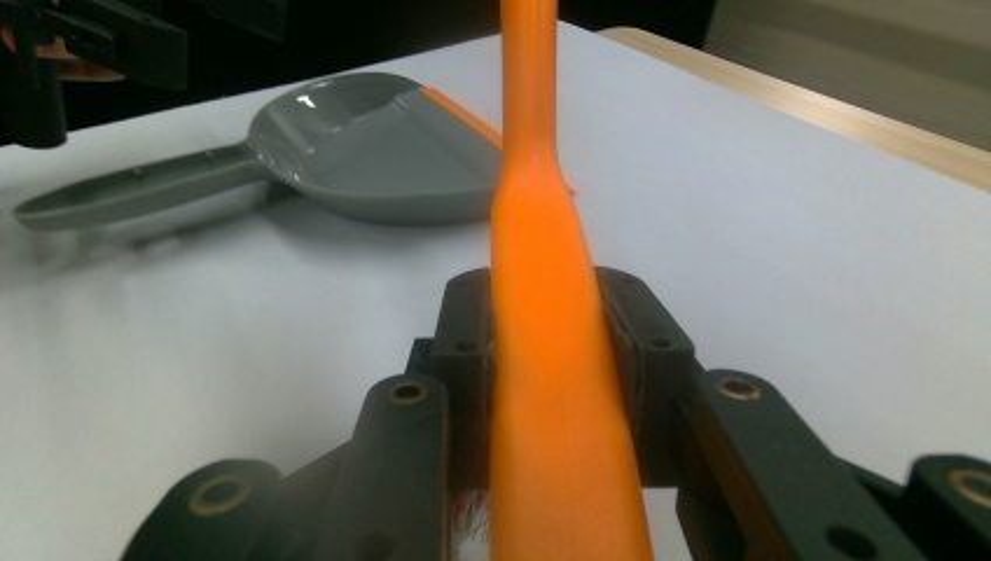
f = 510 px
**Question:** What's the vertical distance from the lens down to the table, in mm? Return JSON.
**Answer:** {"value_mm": 163}

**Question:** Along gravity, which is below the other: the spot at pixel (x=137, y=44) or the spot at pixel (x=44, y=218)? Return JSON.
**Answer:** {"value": "spot at pixel (x=44, y=218)"}

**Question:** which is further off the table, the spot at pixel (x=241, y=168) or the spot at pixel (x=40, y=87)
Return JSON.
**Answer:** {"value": "spot at pixel (x=40, y=87)"}

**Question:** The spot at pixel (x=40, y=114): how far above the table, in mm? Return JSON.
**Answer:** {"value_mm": 62}

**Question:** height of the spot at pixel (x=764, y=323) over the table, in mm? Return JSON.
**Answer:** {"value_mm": 0}

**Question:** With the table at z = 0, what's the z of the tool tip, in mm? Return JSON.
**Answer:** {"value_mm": 80}

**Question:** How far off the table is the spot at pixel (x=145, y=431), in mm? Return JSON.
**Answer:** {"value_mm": 0}

